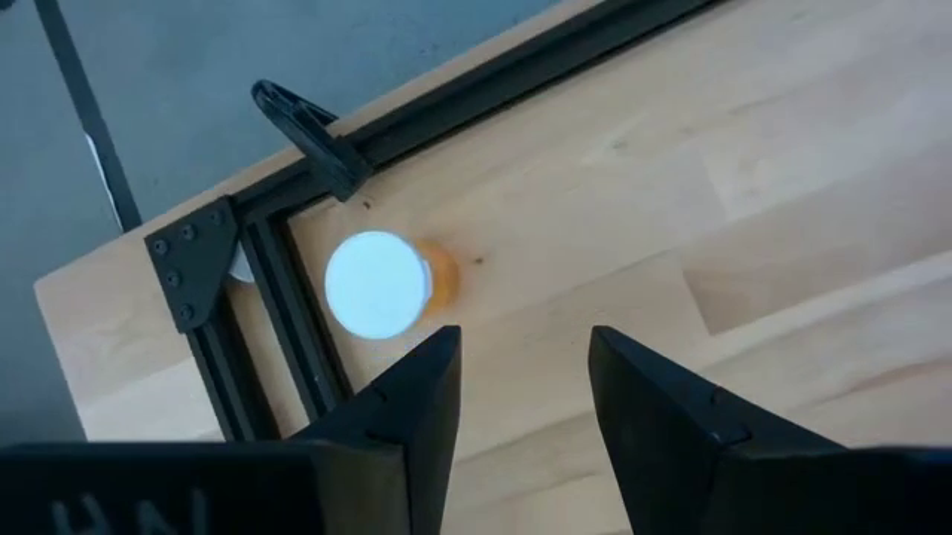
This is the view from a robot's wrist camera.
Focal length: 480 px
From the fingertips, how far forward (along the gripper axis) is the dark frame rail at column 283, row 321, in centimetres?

14.0 centimetres.

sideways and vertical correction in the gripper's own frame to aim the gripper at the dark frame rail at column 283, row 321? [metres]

Left: 0.118 metres, down: 0.059 metres.

